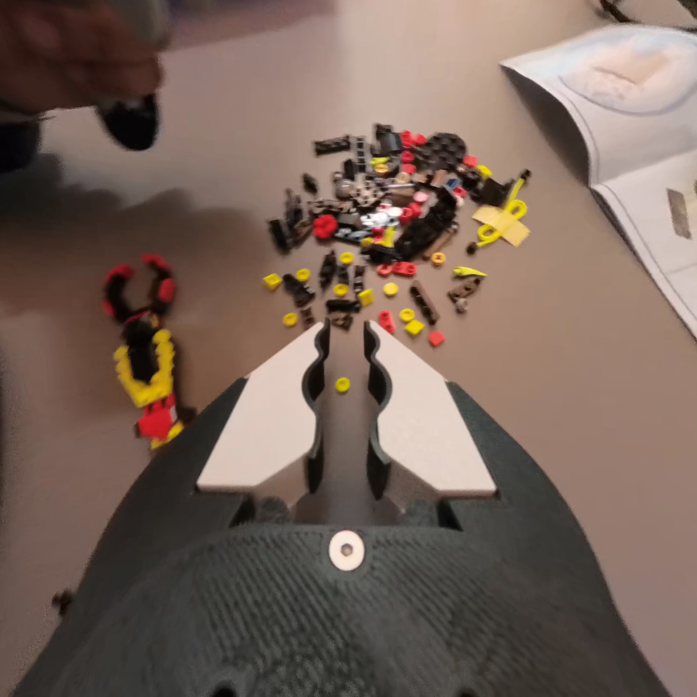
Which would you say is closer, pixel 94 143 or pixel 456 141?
pixel 456 141

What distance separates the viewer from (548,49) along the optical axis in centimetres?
22.9

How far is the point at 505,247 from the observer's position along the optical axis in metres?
0.190

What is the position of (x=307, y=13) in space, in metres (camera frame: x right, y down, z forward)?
(-0.036, -0.297, 0.259)

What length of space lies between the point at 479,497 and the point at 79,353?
0.239 meters

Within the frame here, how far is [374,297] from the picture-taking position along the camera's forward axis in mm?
186

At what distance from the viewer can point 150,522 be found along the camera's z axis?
0.057 metres

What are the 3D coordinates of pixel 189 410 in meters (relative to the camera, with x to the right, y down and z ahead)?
(-0.091, 0.036, 0.168)

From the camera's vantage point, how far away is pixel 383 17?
0.252 meters

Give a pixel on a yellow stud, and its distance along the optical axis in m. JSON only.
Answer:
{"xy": [342, 384], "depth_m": 0.172}

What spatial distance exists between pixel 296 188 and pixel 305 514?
0.698 feet

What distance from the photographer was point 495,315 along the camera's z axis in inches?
7.03

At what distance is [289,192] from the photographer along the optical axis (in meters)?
0.201

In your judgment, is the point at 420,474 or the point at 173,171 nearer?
the point at 420,474

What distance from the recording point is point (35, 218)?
0.719ft

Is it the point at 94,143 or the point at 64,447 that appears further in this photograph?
the point at 94,143

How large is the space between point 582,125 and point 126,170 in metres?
0.324

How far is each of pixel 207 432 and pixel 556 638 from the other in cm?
7.7
